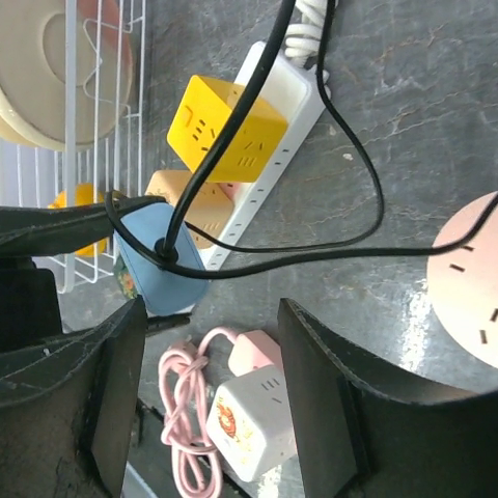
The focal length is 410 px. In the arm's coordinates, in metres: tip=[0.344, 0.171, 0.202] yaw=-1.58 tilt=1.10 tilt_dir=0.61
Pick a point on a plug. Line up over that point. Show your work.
Plug: pixel (210, 101)
Going straight down, the gripper lands at: (422, 270)
Error right in the image ≈ -0.111 m
Error up in the image ≈ 0.119 m
Image right, in the arm's axes = (cos(yaw), sin(yaw)) = (cos(-1.58), sin(-1.58)) = (-0.009, -1.000)
Image up, in the arm's axes = (-sin(yaw), cos(yaw)) = (1.000, -0.009)
Move = error right × image right + error up × image up = -0.111 × (-0.009, -1.000) + 0.119 × (1.000, -0.009) = (0.120, 0.110) m
New position = tip + move = (0.344, 0.171) + (0.120, 0.110) = (0.464, 0.281) m
Distance to move = √(0.120² + 0.110²) = 0.163 m
Lined up to begin with (within 0.02 m)? 0.163 ≥ 0.02, so no
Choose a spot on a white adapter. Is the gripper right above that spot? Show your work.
White adapter: pixel (248, 424)
Going straight down, the gripper lands at: (422, 270)
Error right in the image ≈ -0.081 m
Error up in the image ≈ -0.109 m
Image right, in the arm's axes = (cos(yaw), sin(yaw)) = (cos(-1.58), sin(-1.58)) = (-0.009, -1.000)
Image up, in the arm's axes = (-sin(yaw), cos(yaw)) = (1.000, -0.009)
Move = error right × image right + error up × image up = -0.081 × (-0.009, -1.000) + (-0.109) × (1.000, -0.009) = (-0.108, 0.082) m
New position = tip + move = (0.344, 0.171) + (-0.108, 0.082) = (0.236, 0.253) m
Distance to move = √((-0.108)² + 0.082²) = 0.136 m
Lined up (within 0.02 m)? 0.136 ≥ 0.02, so no
